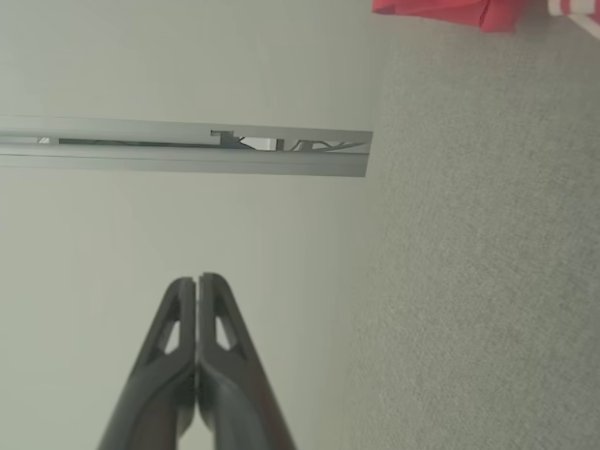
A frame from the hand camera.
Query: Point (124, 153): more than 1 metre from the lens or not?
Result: No
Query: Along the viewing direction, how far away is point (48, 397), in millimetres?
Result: The depth is 768 millimetres.
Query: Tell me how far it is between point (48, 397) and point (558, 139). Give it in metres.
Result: Around 0.848 metres, point to point.
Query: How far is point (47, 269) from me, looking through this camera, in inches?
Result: Somewhere near 27.9 inches.
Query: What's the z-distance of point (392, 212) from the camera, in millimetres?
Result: It's roughly 351 millimetres from the lens.
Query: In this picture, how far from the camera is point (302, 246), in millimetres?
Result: It's roughly 779 millimetres from the lens.
